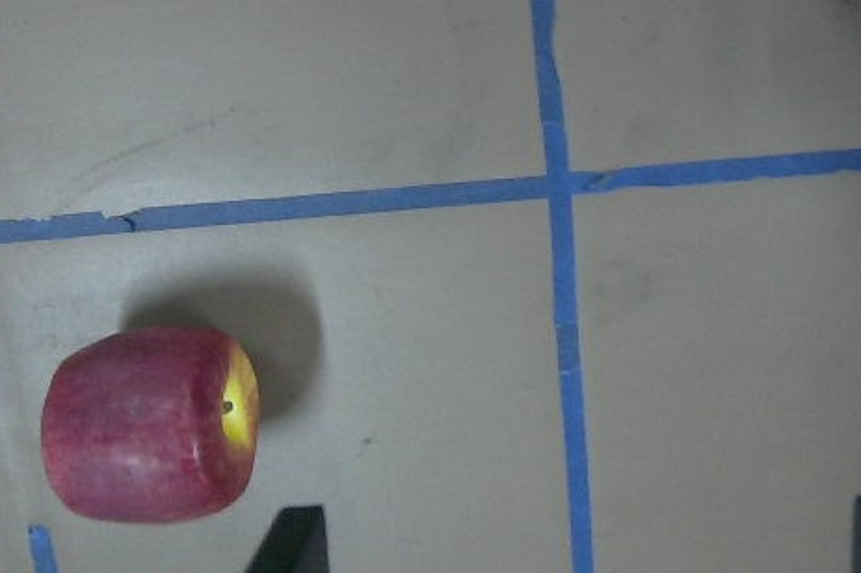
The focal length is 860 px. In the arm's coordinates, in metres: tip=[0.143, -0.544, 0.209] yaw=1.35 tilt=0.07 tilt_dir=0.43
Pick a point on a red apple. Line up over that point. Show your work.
Red apple: at (151, 413)
Where the gripper would land: (529, 263)
Error right in the picture: about -0.142 m
Error up in the picture: about -0.039 m
Picture right, in the arm's axes = (cos(yaw), sin(yaw)) = (cos(1.35), sin(1.35)) = (0.219, 0.976)
Picture up, in the arm's axes = (-sin(yaw), cos(yaw)) = (-0.976, 0.219)
Move = error right * picture right + error up * picture up = -0.142 * (0.219, 0.976) + (-0.039) * (-0.976, 0.219) = (0.007, -0.147) m
New position = tip + move = (0.143, -0.544) + (0.007, -0.147) = (0.150, -0.691) m
Distance to move = sqrt(0.007^2 + (-0.147)^2) = 0.147 m
Lined up before moving (within 0.02 m)? 0.147 >= 0.02, so no
